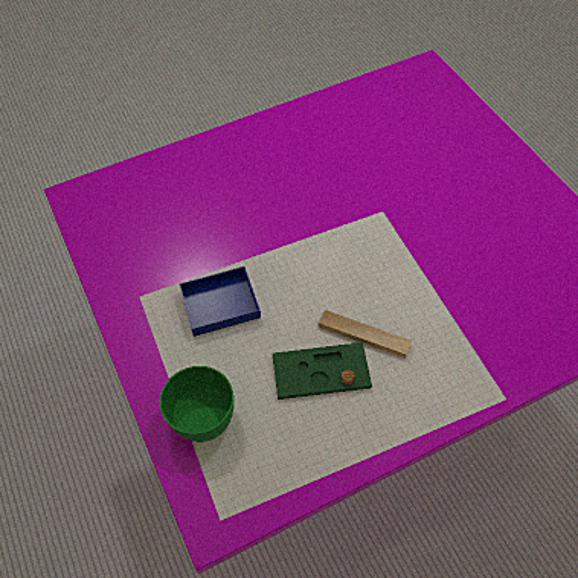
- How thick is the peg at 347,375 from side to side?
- 0.021 m
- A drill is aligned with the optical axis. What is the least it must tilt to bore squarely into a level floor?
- 34 deg
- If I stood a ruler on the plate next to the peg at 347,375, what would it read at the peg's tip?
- 0.013 m
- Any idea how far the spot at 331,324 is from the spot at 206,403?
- 0.261 m
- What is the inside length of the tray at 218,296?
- 0.122 m
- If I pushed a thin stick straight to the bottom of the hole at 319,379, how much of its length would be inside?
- 0.007 m
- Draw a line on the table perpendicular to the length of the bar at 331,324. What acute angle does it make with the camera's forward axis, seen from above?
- 24 deg
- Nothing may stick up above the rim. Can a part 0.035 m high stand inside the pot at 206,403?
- yes
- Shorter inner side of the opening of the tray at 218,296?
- 0.099 m
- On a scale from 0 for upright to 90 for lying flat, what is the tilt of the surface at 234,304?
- 90 deg
